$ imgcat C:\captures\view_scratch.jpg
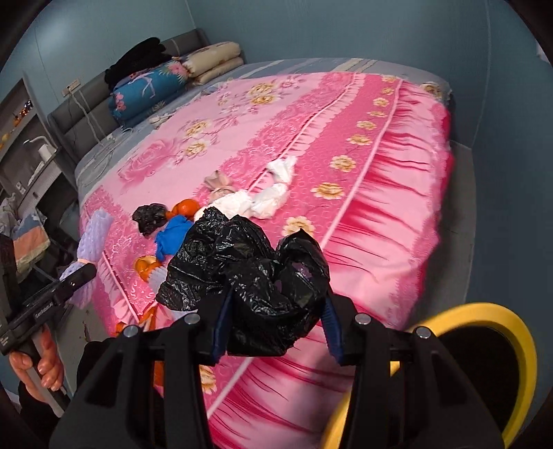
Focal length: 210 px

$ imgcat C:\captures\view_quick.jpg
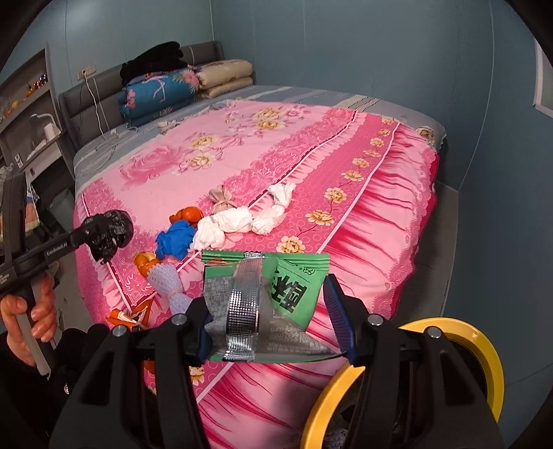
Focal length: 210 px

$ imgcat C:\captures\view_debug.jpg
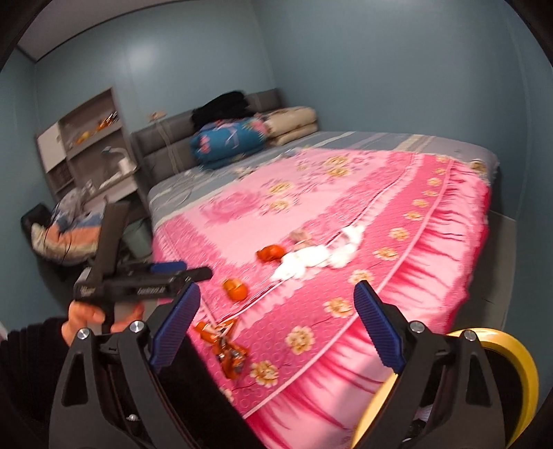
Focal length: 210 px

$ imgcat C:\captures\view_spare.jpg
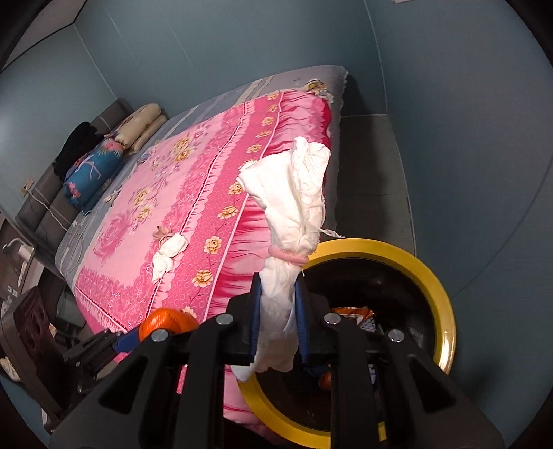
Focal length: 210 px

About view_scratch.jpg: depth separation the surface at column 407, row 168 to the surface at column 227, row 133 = 252 millimetres.
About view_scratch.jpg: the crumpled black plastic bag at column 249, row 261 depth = 107 millimetres.
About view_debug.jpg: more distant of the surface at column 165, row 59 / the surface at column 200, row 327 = The surface at column 165, row 59.
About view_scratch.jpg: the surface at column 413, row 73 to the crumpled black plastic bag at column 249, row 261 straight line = 1371 millimetres.
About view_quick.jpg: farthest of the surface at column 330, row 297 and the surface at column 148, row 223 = The surface at column 148, row 223.
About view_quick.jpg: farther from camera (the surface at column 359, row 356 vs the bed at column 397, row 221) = The bed at column 397, row 221.
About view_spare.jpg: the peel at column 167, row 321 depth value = 146 millimetres.
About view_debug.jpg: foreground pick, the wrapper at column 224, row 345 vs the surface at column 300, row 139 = The wrapper at column 224, row 345.
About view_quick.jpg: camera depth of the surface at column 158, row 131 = 1019 millimetres.
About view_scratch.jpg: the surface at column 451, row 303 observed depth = 218 millimetres.
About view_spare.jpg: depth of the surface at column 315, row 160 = 122 millimetres.
